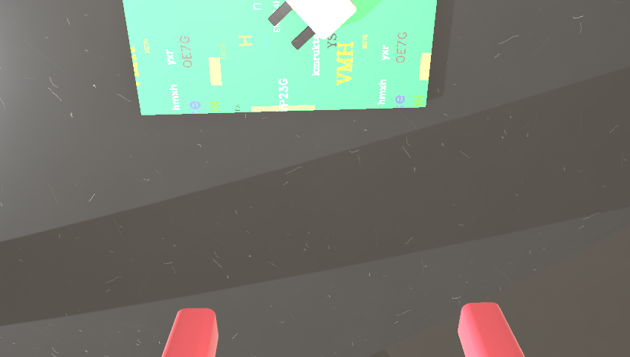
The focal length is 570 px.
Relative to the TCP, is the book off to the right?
no
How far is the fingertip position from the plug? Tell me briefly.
Around 26.9 cm to the plug.
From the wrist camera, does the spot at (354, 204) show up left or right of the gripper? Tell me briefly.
From what I can see, right.
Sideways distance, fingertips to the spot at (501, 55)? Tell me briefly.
Around 13.8 cm right.
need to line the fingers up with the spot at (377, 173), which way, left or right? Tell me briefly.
Right.
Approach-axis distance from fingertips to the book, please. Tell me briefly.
Roughly 29.0 cm.
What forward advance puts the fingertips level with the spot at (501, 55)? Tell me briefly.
About 31.2 cm along the axis.
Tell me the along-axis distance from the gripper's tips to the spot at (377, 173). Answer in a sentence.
That'd be 30.3 cm.
